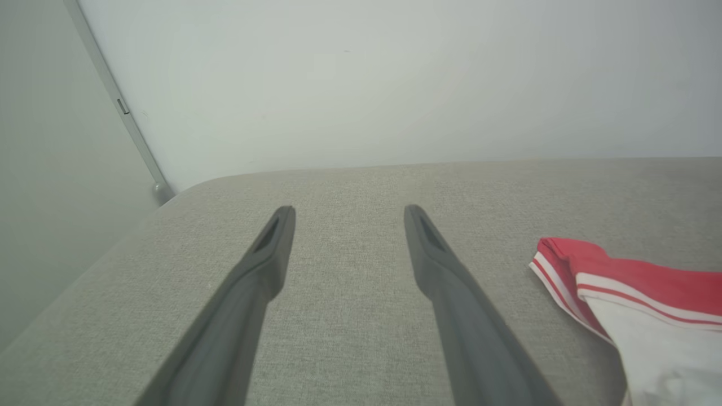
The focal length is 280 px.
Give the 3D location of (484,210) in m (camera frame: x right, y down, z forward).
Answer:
(0.138, 0.019, 0.308)

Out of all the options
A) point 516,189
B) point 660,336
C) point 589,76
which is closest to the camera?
point 660,336

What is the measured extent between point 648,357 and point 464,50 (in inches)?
20.32

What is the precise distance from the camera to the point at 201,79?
61.0cm

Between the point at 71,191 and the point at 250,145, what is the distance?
0.376 meters

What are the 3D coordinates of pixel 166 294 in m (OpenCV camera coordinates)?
(-0.184, 0.095, 0.252)

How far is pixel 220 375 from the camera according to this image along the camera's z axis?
2.15 inches

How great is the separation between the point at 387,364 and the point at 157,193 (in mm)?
831

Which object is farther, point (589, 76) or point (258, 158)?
point (258, 158)

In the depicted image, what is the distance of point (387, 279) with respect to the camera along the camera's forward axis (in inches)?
9.38

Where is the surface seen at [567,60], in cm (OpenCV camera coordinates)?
(38.1, -24.7, 49.9)

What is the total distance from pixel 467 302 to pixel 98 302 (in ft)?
1.155

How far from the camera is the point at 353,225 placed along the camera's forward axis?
0.309 meters

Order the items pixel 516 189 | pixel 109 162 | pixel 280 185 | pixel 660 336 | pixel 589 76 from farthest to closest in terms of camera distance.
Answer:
pixel 109 162, pixel 589 76, pixel 280 185, pixel 516 189, pixel 660 336

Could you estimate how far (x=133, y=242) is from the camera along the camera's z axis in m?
0.345

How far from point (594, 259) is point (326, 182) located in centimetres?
31.8

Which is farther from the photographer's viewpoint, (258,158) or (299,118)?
(258,158)

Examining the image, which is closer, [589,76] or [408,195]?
[408,195]

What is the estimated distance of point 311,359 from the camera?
18.8cm

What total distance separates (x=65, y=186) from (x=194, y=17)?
0.435m

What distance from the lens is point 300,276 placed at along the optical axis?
0.823 feet

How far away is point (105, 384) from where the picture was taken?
0.185 meters

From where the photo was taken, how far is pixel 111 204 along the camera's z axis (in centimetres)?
63.3
